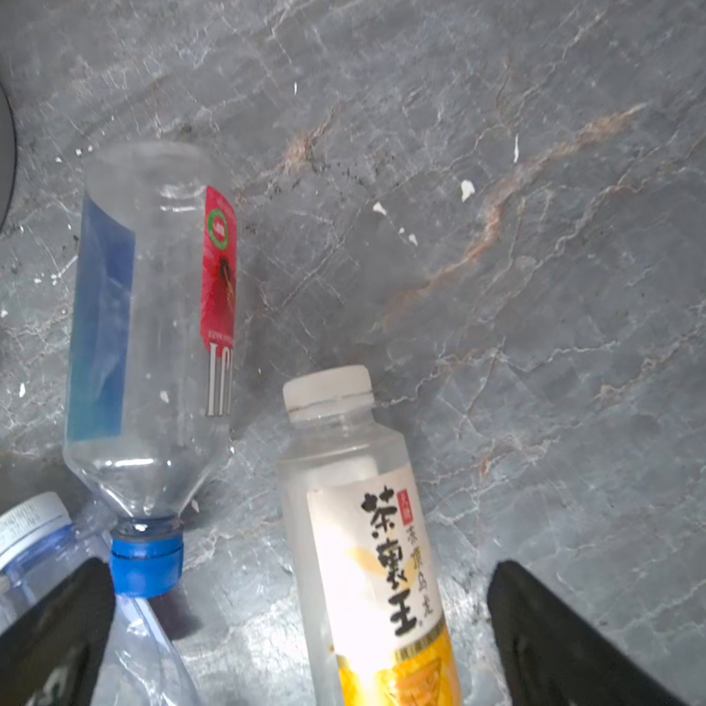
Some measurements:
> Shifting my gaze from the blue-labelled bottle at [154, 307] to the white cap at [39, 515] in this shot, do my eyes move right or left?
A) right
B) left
B)
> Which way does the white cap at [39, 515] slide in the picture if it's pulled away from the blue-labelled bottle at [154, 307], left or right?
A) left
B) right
A)
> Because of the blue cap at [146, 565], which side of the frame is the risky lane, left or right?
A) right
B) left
B)
